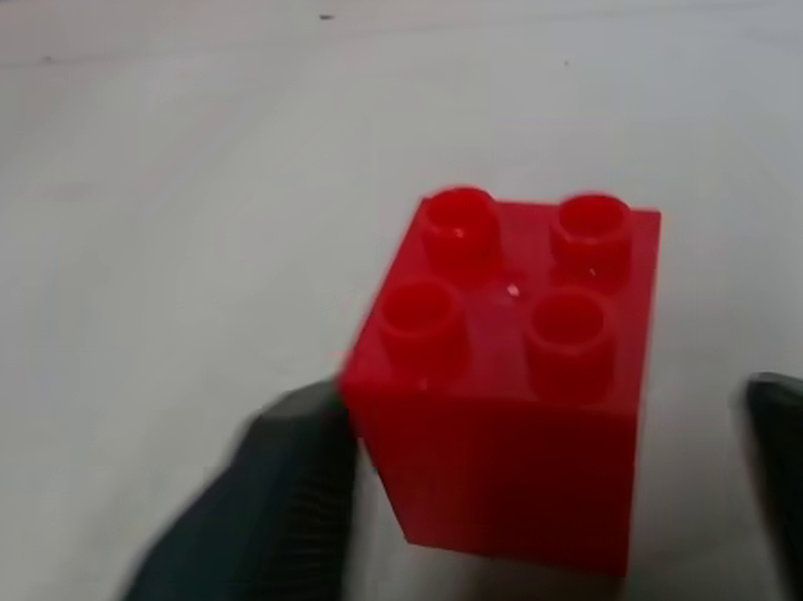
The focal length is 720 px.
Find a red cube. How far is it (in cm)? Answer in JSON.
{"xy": [491, 380], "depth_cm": 7.3}
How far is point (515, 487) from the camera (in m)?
0.081
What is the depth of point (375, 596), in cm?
9.3
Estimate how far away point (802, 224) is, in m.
0.129
